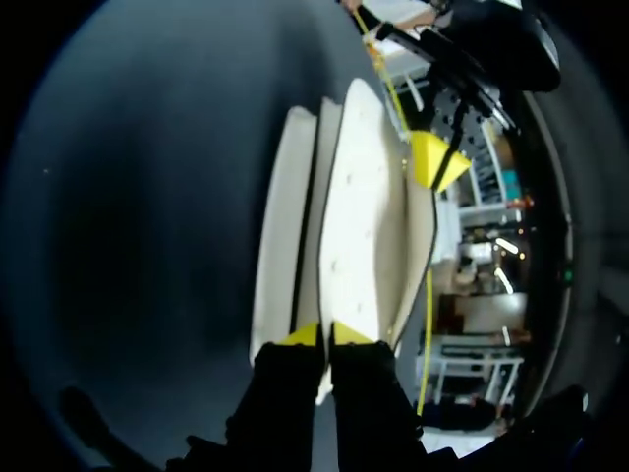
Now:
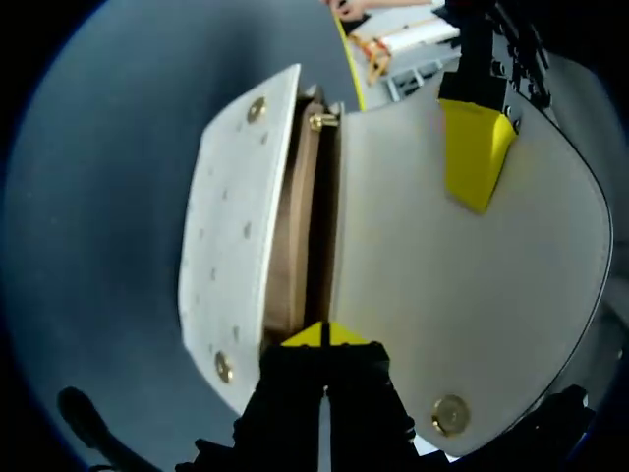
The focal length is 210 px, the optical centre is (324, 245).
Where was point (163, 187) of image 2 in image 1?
[238, 143]
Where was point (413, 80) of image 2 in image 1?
[404, 84]
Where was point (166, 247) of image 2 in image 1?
[243, 224]
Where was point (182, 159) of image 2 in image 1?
[259, 116]
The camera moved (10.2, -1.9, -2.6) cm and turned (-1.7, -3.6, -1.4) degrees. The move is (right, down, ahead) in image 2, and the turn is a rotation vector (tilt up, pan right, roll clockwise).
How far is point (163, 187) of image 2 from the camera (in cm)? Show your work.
Same point in image 1: (238, 143)
Lens distortion: too large to triangulate
Depth by eye: about 14.8 cm
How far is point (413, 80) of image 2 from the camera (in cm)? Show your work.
Same point in image 1: (404, 84)
Lens distortion: too large to triangulate
Depth by eye: about 256.4 cm
